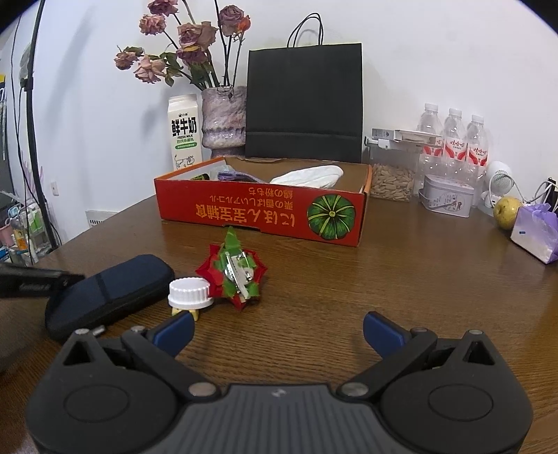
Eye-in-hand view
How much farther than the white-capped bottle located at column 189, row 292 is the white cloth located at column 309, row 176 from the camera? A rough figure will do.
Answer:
about 160 mm
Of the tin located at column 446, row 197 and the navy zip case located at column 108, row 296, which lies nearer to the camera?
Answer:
the navy zip case
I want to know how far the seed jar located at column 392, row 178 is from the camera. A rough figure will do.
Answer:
about 479 mm
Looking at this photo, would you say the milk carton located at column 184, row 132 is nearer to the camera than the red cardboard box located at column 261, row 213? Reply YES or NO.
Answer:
NO
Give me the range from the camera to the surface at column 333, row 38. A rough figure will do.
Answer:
about 459 mm
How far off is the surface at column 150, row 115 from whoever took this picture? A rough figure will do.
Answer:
about 702 mm
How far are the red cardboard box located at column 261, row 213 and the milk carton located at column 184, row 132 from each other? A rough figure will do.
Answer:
about 352 mm
